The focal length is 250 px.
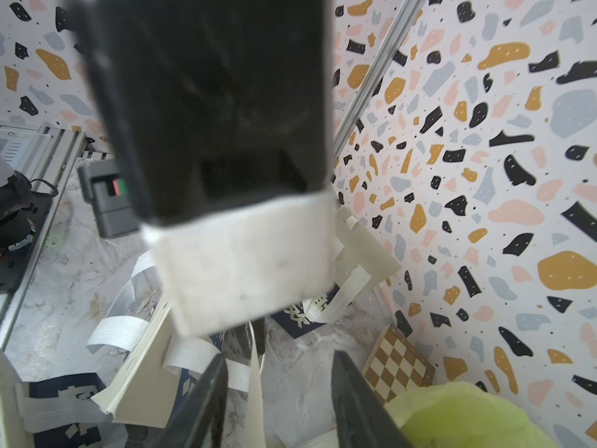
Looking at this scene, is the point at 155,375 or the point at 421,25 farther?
the point at 421,25

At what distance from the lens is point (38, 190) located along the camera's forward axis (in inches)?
18.99

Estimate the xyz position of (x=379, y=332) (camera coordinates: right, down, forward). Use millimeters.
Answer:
(186, 236, 600)

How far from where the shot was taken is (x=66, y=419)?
218 mm

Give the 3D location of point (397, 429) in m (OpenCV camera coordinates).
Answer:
(0.024, 0.047, 0.064)

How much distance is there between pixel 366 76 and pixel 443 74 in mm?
216

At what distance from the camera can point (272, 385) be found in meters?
0.444

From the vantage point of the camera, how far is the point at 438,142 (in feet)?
1.864

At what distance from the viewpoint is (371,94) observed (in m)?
0.742

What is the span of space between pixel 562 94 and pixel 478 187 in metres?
0.162

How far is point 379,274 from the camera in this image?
382 millimetres

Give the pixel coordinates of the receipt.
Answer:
(257, 373)

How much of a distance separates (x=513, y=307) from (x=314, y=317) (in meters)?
0.338

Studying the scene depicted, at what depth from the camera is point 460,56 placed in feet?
1.731

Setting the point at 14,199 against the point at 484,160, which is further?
the point at 484,160

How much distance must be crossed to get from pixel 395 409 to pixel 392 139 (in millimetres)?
606

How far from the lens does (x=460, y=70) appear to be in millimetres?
528

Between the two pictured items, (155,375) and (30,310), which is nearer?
(155,375)
